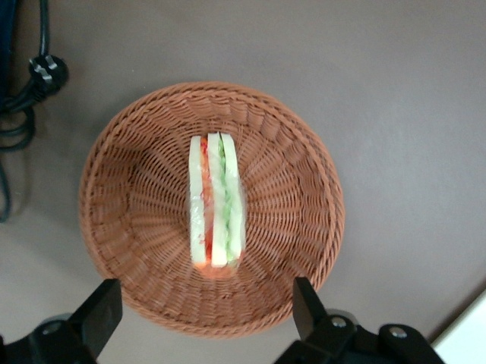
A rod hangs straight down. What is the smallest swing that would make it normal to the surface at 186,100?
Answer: 62°
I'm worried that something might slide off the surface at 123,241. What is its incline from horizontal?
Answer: 51°
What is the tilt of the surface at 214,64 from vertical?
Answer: 90°
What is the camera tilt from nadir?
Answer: 12°
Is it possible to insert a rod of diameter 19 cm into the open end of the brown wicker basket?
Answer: yes
